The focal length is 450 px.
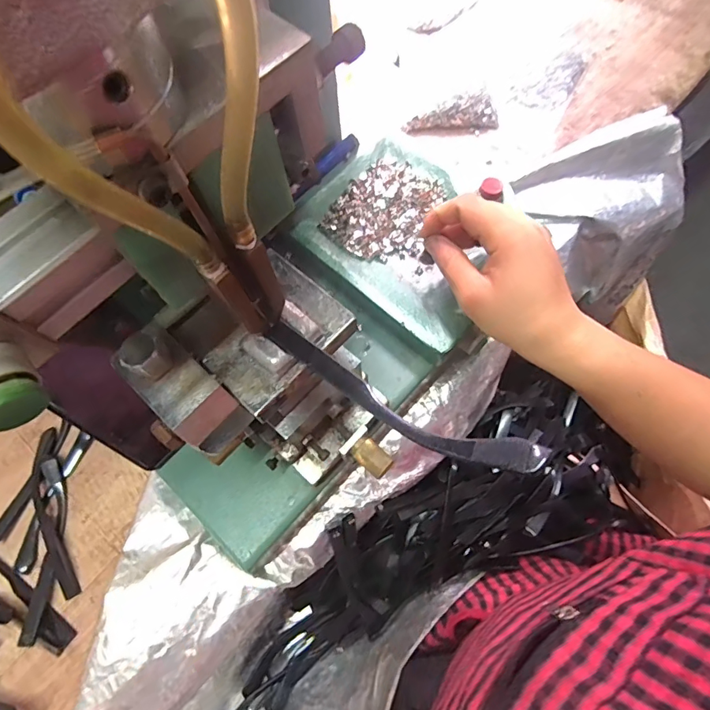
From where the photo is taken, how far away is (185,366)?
237mm

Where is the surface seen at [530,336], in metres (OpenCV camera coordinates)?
(0.125, -0.013, 0.323)

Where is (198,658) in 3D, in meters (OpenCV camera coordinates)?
(-0.125, 0.243, 0.363)

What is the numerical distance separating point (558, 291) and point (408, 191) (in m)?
0.18

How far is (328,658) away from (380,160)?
52.8 cm

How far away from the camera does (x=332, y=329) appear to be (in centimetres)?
24.6

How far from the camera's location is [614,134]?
1.782ft

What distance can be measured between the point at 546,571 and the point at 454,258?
0.31 meters

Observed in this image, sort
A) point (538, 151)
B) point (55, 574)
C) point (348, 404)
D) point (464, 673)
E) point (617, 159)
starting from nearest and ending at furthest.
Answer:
point (464, 673) → point (348, 404) → point (55, 574) → point (617, 159) → point (538, 151)

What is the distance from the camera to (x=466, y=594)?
43.4 cm

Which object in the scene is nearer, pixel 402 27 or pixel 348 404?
pixel 348 404

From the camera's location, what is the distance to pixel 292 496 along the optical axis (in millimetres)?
362

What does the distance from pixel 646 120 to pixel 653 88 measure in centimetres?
29.4

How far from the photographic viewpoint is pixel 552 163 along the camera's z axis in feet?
1.71

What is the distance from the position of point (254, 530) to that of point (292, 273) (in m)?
0.21

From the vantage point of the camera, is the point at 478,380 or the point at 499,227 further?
the point at 478,380

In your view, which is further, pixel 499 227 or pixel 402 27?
pixel 402 27

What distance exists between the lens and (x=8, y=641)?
388 millimetres

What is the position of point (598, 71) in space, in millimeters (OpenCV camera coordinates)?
(381, -443, 710)

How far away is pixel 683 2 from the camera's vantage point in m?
0.90

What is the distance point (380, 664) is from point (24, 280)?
42.8cm

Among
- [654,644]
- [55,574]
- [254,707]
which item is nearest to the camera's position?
[654,644]

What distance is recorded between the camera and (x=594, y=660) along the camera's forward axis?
8.95 inches
